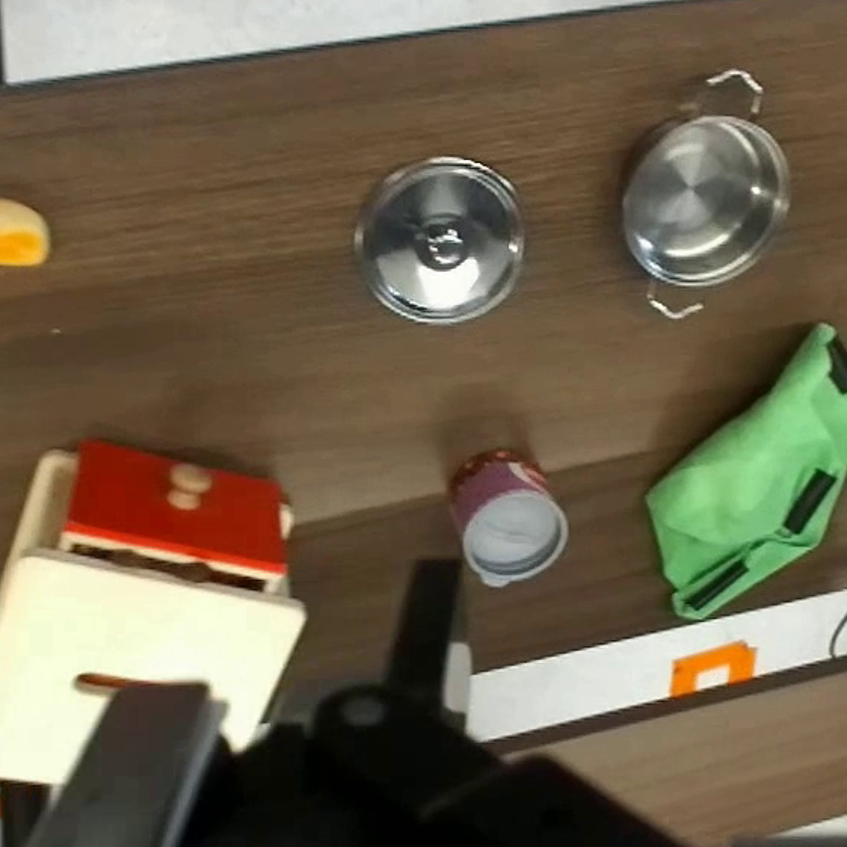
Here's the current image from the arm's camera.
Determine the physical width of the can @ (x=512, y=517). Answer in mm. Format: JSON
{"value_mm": 64}

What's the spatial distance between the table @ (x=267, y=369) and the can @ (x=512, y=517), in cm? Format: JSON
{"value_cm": 17.5}

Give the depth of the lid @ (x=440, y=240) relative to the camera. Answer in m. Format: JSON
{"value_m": 0.637}

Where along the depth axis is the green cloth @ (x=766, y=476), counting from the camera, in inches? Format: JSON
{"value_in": 30.1}

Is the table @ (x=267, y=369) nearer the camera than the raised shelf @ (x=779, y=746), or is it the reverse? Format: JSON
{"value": "table"}

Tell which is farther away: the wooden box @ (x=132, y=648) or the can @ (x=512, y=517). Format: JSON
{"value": "can"}

